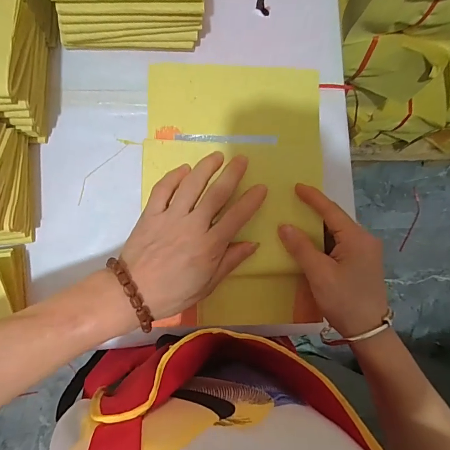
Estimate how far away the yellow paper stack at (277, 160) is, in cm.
30.2
